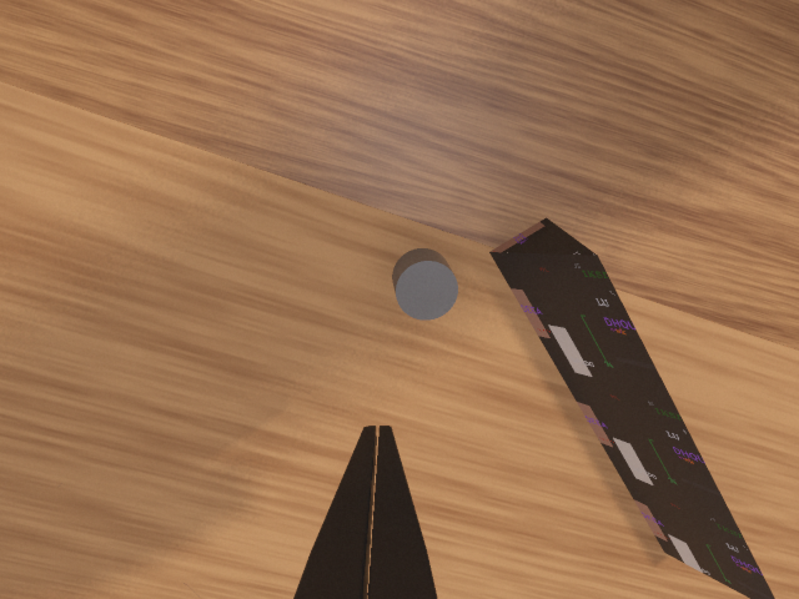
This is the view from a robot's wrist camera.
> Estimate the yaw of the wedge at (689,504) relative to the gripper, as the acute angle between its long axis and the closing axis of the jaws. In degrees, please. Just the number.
61
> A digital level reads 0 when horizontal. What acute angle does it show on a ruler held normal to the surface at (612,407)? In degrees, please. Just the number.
25
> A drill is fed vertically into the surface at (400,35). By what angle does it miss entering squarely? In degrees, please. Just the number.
0
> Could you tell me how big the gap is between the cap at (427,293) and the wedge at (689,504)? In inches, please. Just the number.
0.6
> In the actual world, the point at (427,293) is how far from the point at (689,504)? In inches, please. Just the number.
4.7
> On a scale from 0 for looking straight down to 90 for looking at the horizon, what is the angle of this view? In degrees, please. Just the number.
20
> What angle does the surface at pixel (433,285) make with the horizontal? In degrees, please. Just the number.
0
